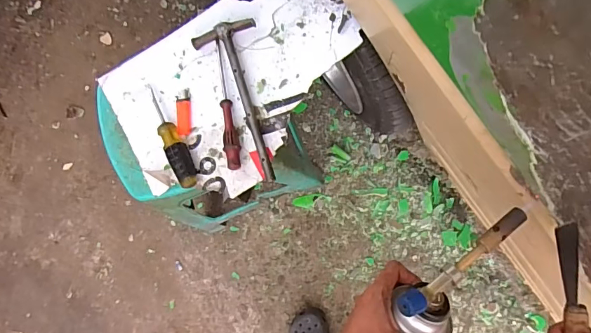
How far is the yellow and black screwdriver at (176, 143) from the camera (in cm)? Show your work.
Opposite edges: (149, 86), (193, 187)
True size parallel to the image plane ~ 17.0 cm
Size in pixels = sqrt((193 - 149)**2 + (187 - 86)**2) = 110 px
Focal length ~ 430 px
Depth = focal length * true size / size in pixels = 430 * 17.0 / 110 = 66.5 cm
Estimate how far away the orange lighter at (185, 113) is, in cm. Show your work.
Opposite edges: (183, 89), (185, 137)
True size parallel to the image plane ~ 7.6 cm
Size in pixels = sqrt((185 - 183)**2 + (137 - 89)**2) = 48 px
Depth = focal length * true size / size in pixels = 430 * 7.6 / 48 = 68.1 cm
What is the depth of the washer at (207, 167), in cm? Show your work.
Opposite edges: (207, 156), (207, 175)
True size parallel to the image plane ~ 2.9 cm
Size in pixels = 175 - 156 = 19 px
Depth = focal length * true size / size in pixels = 430 * 2.9 / 19 = 65.6 cm
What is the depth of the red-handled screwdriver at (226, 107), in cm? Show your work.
Opposite edges: (220, 42), (229, 168)
True size parallel to the image plane ~ 19.6 cm
Size in pixels = sqrt((229 - 220)**2 + (168 - 42)**2) = 126 px
Depth = focal length * true size / size in pixels = 430 * 19.6 / 126 = 66.9 cm
